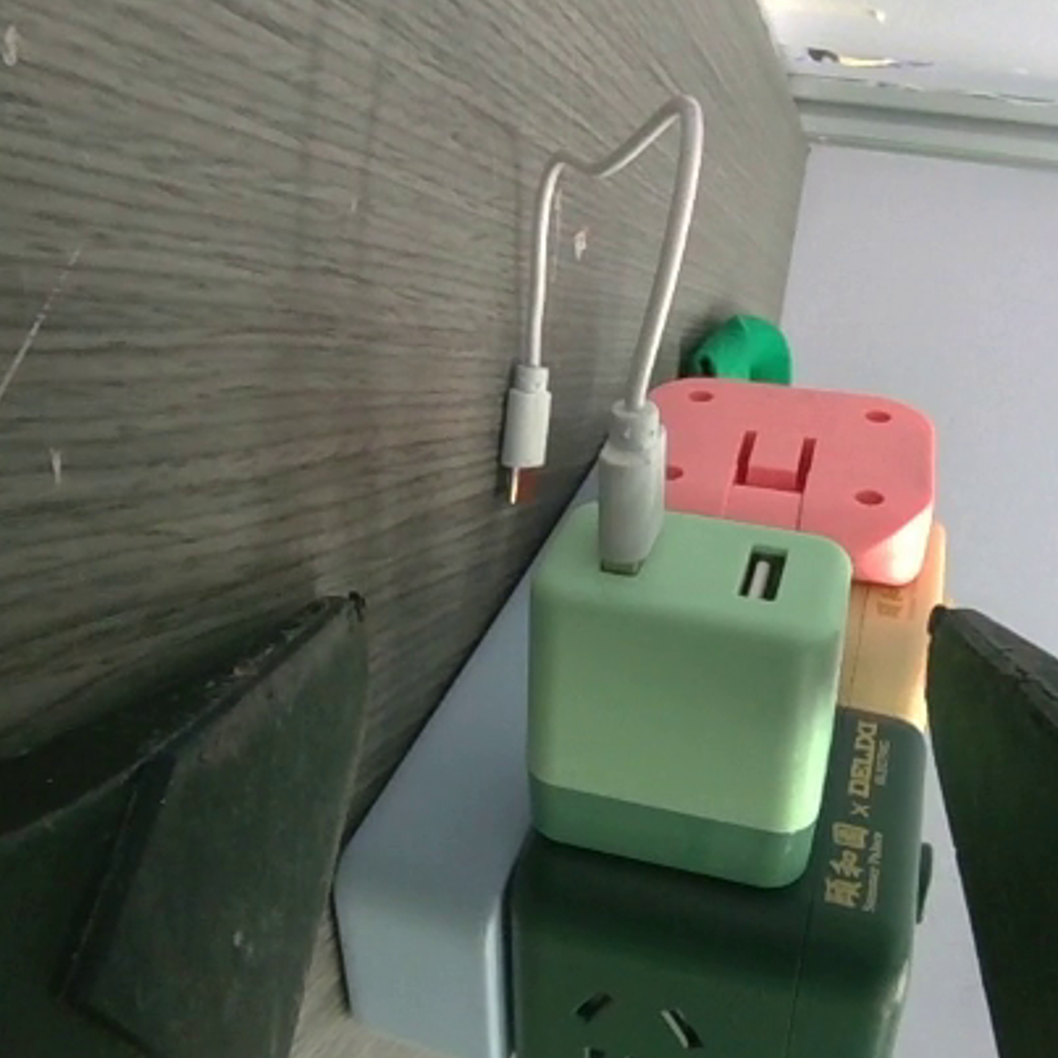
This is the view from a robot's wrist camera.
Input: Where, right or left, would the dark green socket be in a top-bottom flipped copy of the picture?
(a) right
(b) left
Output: (a) right
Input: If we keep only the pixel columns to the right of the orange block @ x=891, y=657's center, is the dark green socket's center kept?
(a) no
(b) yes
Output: (a) no
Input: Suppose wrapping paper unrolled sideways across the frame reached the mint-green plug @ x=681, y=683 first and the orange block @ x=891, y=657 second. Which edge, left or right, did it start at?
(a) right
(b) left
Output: (b) left
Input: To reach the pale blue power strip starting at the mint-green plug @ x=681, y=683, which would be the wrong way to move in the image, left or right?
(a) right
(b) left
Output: (a) right
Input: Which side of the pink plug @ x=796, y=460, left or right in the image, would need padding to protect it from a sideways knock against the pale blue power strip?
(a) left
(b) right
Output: (a) left
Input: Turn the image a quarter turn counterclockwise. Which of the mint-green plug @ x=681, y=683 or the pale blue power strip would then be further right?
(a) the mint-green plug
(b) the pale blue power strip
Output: (b) the pale blue power strip
